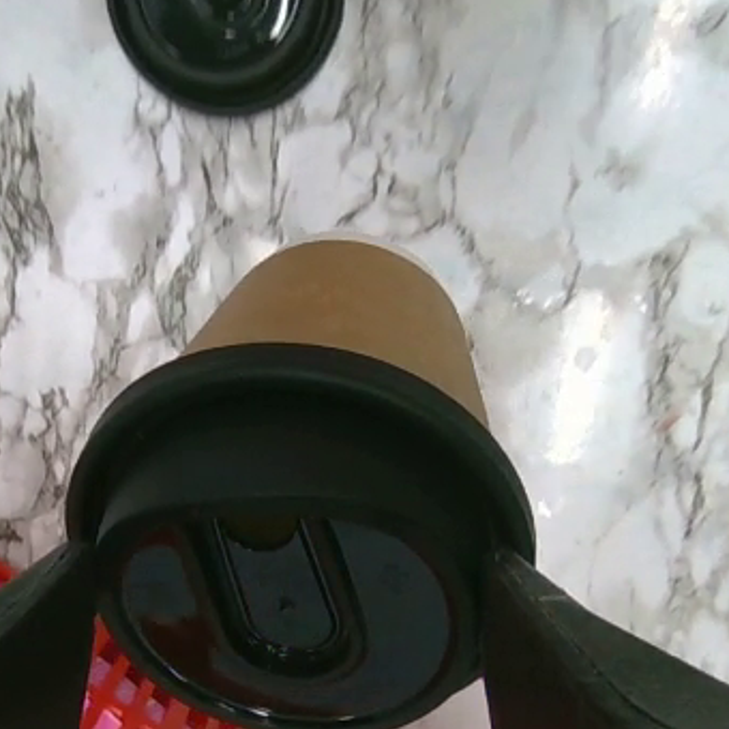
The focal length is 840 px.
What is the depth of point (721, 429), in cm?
36.0
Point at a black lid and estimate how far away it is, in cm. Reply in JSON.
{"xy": [226, 20], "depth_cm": 30.5}
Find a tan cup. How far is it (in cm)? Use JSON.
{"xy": [335, 290], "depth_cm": 17.8}
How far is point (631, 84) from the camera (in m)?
0.322
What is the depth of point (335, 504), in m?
0.126
